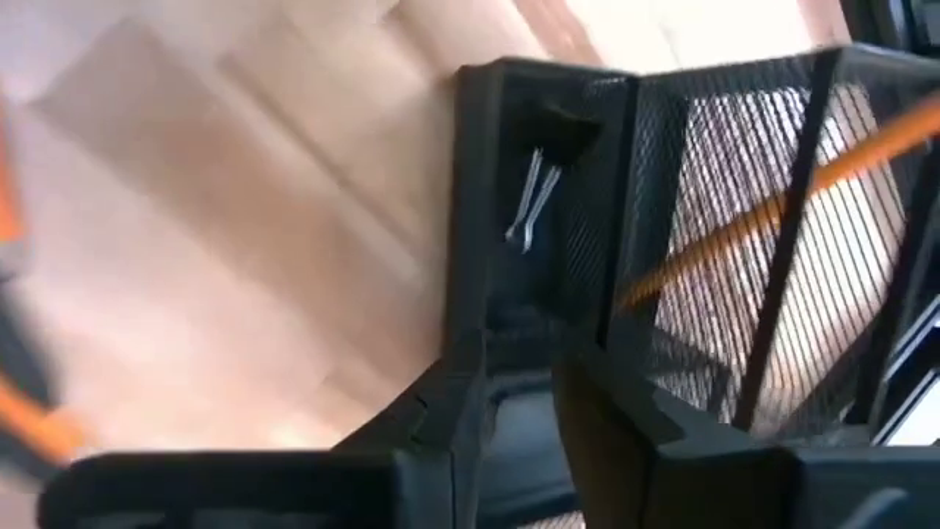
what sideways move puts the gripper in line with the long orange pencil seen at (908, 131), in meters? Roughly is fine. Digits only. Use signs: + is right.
+0.10
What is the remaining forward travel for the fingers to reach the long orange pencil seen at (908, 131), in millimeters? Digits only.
31
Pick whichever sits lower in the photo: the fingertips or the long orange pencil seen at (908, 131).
the fingertips
